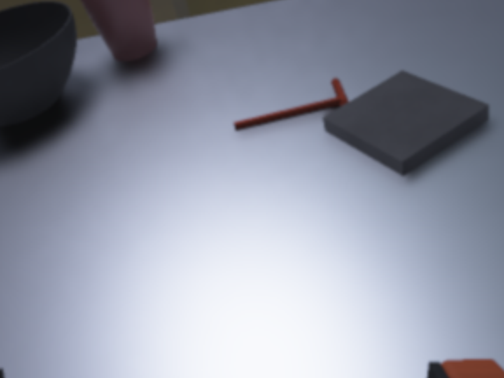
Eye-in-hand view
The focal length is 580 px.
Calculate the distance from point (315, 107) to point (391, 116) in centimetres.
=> approximately 5.1 centimetres
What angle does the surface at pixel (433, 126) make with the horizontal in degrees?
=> approximately 1°
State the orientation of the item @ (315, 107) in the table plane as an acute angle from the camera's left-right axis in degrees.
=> approximately 5°
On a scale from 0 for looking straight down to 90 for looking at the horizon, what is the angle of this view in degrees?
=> approximately 51°
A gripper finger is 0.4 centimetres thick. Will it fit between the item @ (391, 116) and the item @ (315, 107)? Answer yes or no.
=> yes
